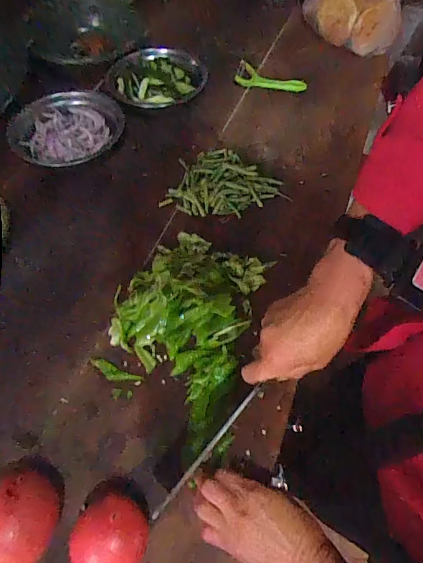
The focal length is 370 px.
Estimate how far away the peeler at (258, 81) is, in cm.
78.2
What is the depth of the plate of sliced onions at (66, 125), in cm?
63.3
